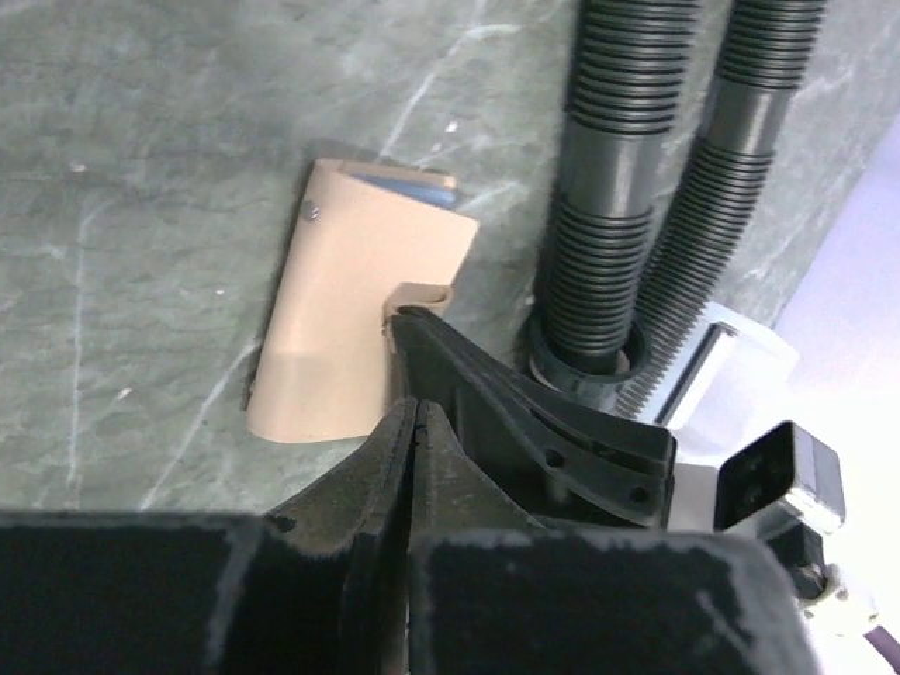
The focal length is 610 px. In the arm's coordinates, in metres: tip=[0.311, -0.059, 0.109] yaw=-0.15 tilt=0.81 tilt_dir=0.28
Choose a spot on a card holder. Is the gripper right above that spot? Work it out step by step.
Card holder: pixel (380, 245)
Where the gripper would land: (231, 277)
Error right in the image ≈ 0.056 m
Error up in the image ≈ -0.001 m
Image right, in the arm's axes = (cos(yaw), sin(yaw)) = (cos(-0.15), sin(-0.15)) = (0.989, -0.149)
Image up, in the arm's axes = (-sin(yaw), cos(yaw)) = (0.149, 0.989)
Move = error right * image right + error up * image up = 0.056 * (0.989, -0.149) + (-0.001) * (0.149, 0.989) = (0.055, -0.009) m
New position = tip + move = (0.311, -0.059) + (0.055, -0.009) = (0.366, -0.068) m
Length of the move = sqrt(0.055^2 + (-0.009)^2) = 0.056 m
Lined up (within 0.02 m)? 0.056 >= 0.02, so no
